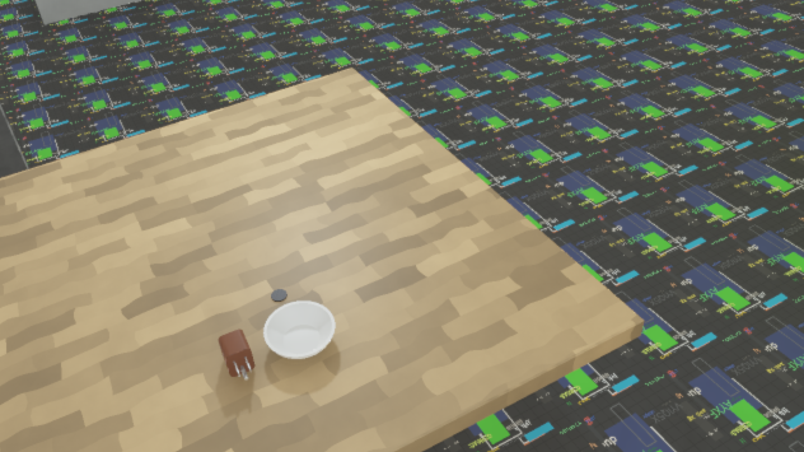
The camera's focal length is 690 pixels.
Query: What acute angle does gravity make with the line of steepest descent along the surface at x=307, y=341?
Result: 90 degrees
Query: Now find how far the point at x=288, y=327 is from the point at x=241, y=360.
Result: 7.6 centimetres
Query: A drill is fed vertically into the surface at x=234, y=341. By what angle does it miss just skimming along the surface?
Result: 89 degrees
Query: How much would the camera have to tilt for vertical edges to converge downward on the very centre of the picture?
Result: 49 degrees
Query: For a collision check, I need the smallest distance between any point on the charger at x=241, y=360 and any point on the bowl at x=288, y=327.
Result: 1.9 centimetres
